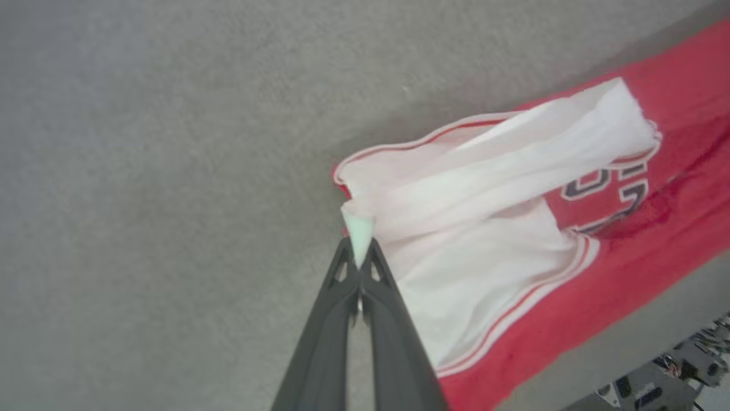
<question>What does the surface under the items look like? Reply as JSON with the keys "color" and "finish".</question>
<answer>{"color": "grey", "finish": "plain"}</answer>
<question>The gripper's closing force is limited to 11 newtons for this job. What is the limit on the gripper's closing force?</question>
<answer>The gripper's closing force is limited to 11 newtons.</answer>
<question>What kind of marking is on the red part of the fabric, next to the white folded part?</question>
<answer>Dark characters with pale outlines</answer>
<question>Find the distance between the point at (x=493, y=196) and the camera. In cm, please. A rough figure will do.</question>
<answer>around 17 centimeters</answer>
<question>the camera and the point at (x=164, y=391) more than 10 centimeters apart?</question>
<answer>yes</answer>
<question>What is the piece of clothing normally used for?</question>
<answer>Wearing on the body</answer>
